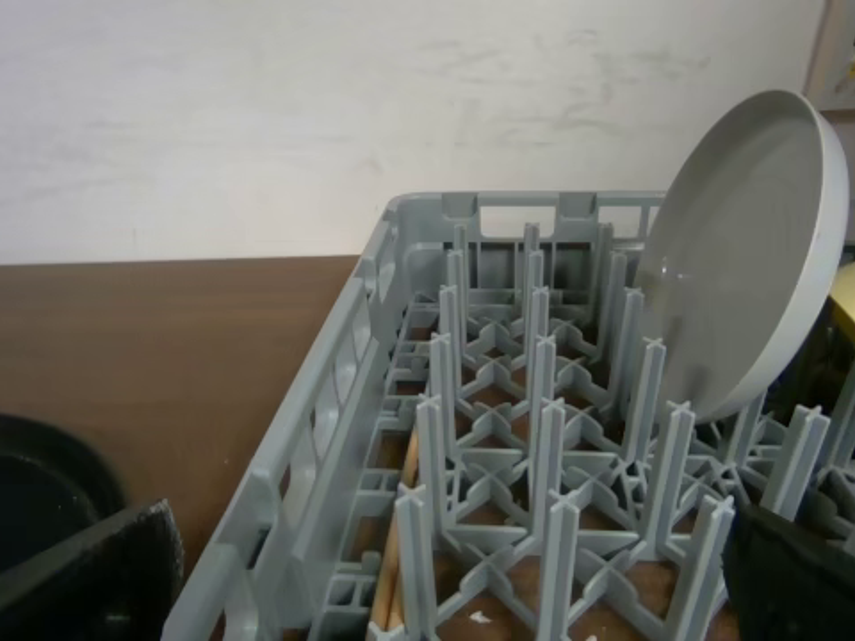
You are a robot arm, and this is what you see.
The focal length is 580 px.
the plate at 740,259 left/right from fingers ... right by 16.1 cm
fingers to the plate at 740,259 forward along the gripper's pointing direction ... 23.7 cm
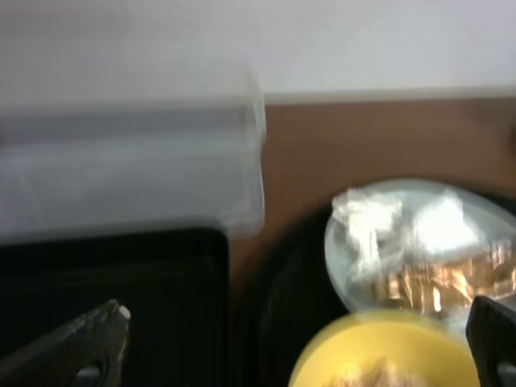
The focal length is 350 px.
the yellow bowl at 387,349 left/right from fingers ... right by 5.4 cm
fingers to the yellow bowl at 387,349 forward along the gripper's pointing direction ... 8.1 cm
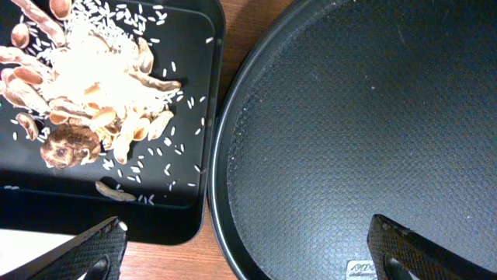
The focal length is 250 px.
the flat black tray at 203,117 left/right from fingers ... left by 3.7 cm
fingers to the flat black tray at 203,117 forward along the gripper's pointing direction ... 12.6 cm
